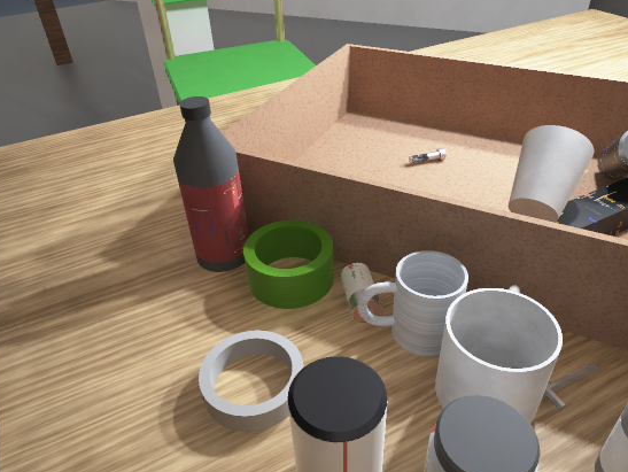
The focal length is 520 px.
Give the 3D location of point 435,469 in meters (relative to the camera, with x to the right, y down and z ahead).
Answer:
(0.075, 0.143, 0.318)

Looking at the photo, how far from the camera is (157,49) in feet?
6.766

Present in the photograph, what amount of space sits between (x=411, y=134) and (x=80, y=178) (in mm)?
538

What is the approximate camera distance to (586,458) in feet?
1.391

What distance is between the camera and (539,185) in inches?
22.70

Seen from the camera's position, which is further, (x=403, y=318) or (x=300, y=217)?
(x=300, y=217)

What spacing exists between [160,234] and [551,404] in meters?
0.499

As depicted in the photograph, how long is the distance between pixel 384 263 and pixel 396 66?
16.64 inches

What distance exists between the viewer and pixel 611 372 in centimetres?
48.9

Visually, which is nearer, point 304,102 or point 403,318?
point 403,318

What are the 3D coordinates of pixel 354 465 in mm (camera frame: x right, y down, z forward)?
(26, 150, 339)

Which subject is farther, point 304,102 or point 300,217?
point 304,102

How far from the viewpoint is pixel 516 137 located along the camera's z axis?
2.770 ft

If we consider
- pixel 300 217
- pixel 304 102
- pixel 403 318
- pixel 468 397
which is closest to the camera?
pixel 468 397

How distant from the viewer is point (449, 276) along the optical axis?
519 mm

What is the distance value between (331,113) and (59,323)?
545mm

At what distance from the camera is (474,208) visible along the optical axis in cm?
50.2

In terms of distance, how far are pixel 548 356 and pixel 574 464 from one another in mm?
87

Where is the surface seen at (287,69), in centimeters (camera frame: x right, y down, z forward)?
(-8.0, -50.9, 159.5)

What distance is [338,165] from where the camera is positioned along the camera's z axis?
80.7cm

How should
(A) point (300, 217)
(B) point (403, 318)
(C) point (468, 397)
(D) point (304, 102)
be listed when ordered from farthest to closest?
(D) point (304, 102)
(A) point (300, 217)
(B) point (403, 318)
(C) point (468, 397)

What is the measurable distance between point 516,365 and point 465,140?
459 mm

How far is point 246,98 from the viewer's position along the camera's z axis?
40.81 inches
